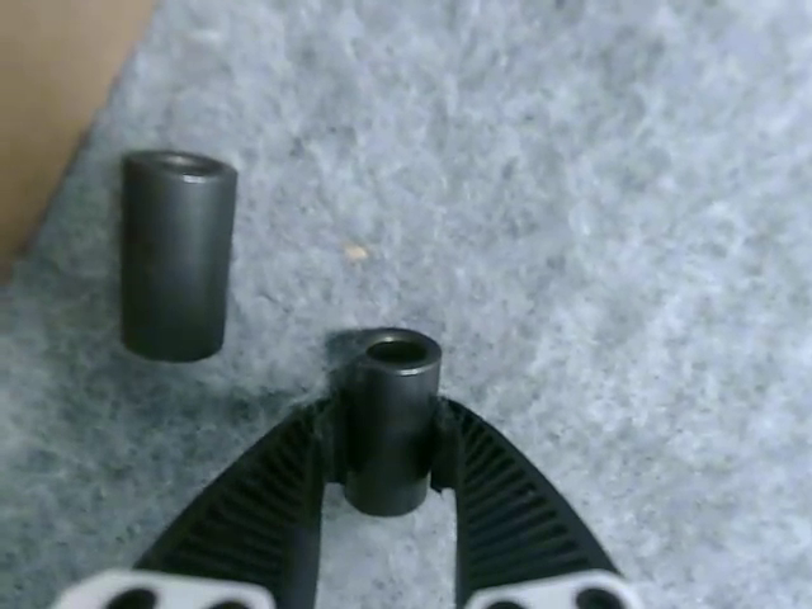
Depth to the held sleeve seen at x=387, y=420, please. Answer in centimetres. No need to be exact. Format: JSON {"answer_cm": 12}
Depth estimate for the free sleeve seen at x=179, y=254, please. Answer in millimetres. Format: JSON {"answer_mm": 113}
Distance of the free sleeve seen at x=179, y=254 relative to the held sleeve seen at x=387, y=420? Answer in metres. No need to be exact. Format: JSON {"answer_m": 0.05}
